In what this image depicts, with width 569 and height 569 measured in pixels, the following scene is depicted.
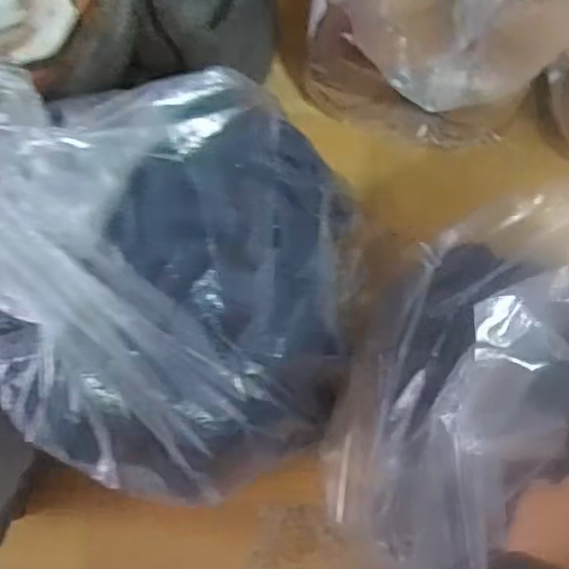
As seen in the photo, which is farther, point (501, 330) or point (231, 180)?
point (231, 180)

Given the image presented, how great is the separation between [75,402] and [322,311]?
0.168 meters

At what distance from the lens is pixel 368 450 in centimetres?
44.0

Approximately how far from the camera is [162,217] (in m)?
0.458

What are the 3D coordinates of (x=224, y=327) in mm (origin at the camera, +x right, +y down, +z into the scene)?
(-35, 27, 408)

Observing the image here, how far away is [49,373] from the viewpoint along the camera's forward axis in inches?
16.44

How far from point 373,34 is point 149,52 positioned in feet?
0.751

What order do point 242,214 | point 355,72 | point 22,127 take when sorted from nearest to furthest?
point 22,127
point 242,214
point 355,72

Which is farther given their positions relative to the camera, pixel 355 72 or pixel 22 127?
pixel 355 72

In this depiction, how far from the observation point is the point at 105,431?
42.6 cm

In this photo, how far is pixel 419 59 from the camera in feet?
1.543

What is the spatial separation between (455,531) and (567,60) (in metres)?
0.349

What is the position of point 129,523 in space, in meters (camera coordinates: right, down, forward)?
(-0.122, 0.191, 0.540)

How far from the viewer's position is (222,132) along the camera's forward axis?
1.412ft

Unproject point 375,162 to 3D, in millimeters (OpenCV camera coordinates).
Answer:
(85, -111, 607)

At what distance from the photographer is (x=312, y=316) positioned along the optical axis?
46.0cm

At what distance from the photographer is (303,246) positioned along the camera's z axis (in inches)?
18.23

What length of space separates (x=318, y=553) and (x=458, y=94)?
0.367m

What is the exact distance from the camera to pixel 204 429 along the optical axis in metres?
0.415

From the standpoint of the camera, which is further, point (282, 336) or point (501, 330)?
point (282, 336)

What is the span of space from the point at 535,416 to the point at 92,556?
358 millimetres

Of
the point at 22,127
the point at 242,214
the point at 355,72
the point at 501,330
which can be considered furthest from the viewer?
the point at 355,72

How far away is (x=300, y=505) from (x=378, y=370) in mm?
142
